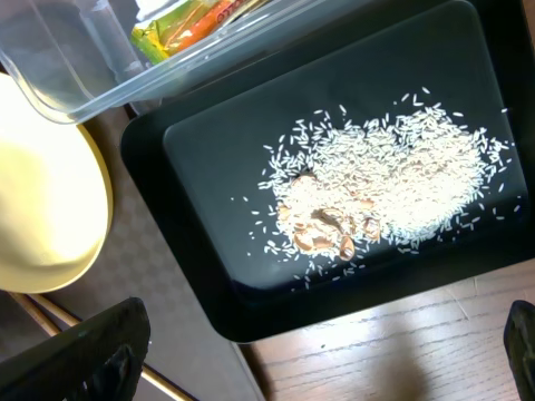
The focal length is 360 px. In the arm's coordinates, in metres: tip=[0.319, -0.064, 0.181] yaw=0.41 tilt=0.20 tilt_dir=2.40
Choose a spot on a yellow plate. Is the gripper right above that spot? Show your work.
Yellow plate: pixel (39, 179)
Going straight down, the gripper lands at: (344, 185)
Error right in the image: about -0.257 m
Error up in the image: about -0.002 m
Image right, in the arm's axes = (cos(yaw), sin(yaw)) = (cos(0.41), sin(0.41)) = (0.917, 0.399)
Image up, in the arm's axes = (-sin(yaw), cos(yaw)) = (-0.399, 0.917)
Move = error right * image right + error up * image up = -0.257 * (0.917, 0.399) + (-0.002) * (-0.399, 0.917) = (-0.235, -0.104) m
Target = tip + move = (0.319, -0.064) + (-0.235, -0.104) = (0.084, -0.168) m
Length of the move = sqrt((-0.235)^2 + (-0.104)^2) = 0.257 m
Lined up (within 0.02 m)? 0.257 >= 0.02, so no
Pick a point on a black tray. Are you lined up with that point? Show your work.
Black tray: pixel (450, 46)
Going straight down, the gripper lands at: (344, 185)
Error right in the image: about 0.071 m
Error up in the image: about 0.099 m
Image right, in the arm's axes = (cos(yaw), sin(yaw)) = (cos(0.41), sin(0.41)) = (0.917, 0.399)
Image up, in the arm's axes = (-sin(yaw), cos(yaw)) = (-0.399, 0.917)
Move = error right * image right + error up * image up = 0.071 * (0.917, 0.399) + 0.099 * (-0.399, 0.917) = (0.026, 0.119) m
Target = tip + move = (0.319, -0.064) + (0.026, 0.119) = (0.345, 0.055) m
Length of the move = sqrt(0.026^2 + 0.119^2) = 0.122 m
Lined up (within 0.02 m)? 0.122 >= 0.02, so no
